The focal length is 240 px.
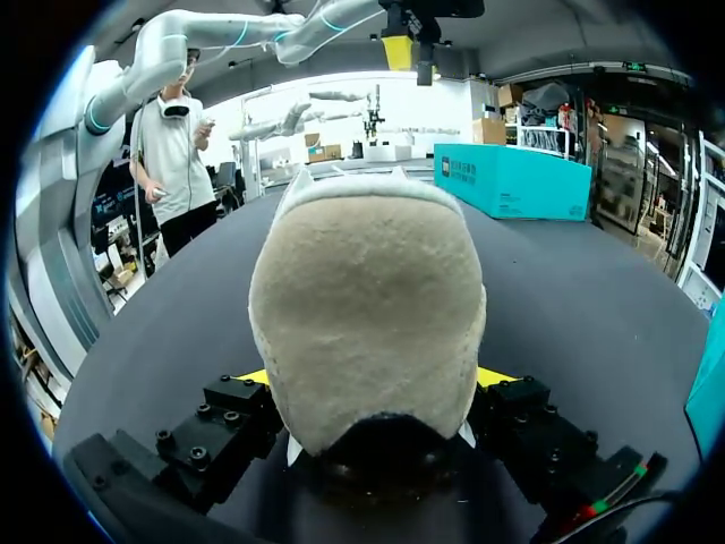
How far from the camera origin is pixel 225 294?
233 mm

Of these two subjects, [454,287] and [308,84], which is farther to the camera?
[308,84]

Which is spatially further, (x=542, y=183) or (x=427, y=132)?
(x=427, y=132)

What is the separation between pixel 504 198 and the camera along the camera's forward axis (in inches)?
14.81

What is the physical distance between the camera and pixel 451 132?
11.373ft

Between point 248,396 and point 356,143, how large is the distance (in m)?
4.249

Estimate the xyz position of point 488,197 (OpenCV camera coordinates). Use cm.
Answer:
(21.1, -15.5, 40.1)

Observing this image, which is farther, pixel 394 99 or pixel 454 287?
pixel 394 99

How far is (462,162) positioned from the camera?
47.9cm

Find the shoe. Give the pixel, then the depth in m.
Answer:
(368, 295), 0.058 m

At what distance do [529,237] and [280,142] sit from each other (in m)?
4.769

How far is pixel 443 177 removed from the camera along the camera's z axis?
2.016 ft

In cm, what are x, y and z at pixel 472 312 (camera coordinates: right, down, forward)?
(2.7, 0.9, 6.3)

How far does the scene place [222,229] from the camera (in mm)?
483

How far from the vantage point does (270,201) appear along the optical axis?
2.294 feet

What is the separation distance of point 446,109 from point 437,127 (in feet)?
2.306

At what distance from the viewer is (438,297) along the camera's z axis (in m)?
0.059

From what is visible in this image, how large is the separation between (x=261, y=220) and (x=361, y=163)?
4.860ft
